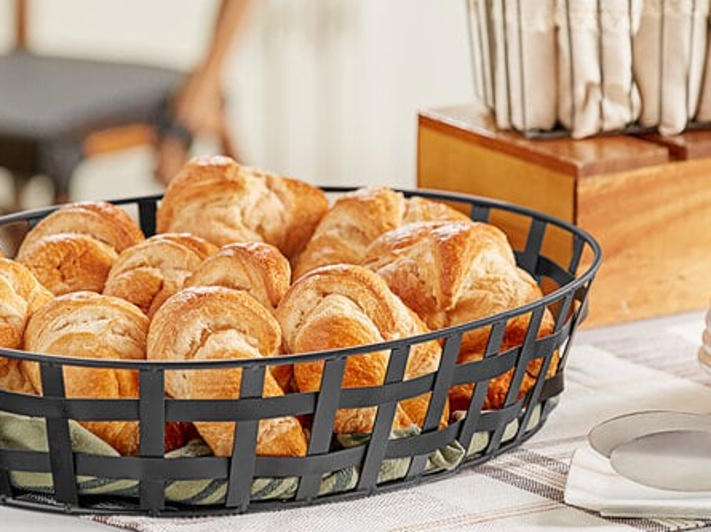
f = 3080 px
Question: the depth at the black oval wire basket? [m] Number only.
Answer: 1.4

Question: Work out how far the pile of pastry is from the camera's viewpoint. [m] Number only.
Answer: 1.4

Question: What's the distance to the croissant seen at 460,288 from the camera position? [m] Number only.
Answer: 1.5

